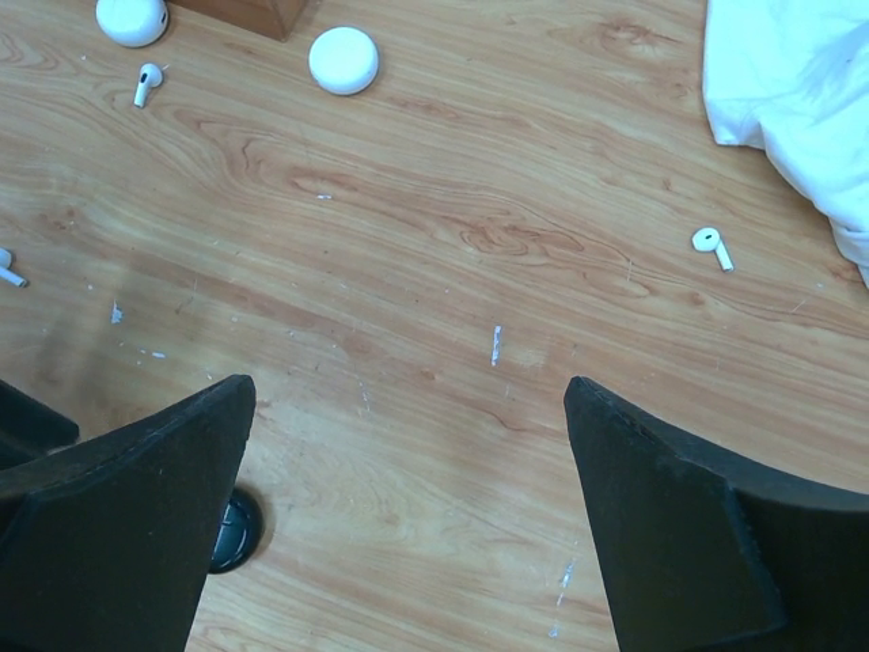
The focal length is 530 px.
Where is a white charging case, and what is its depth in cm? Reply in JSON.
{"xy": [133, 23], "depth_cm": 38.2}
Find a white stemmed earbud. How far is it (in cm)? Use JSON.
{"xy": [708, 241], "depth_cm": 34.6}
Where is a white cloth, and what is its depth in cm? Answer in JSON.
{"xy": [785, 61], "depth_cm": 37.6}
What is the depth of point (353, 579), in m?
0.31
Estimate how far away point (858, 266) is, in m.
0.35
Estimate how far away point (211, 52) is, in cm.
39.5
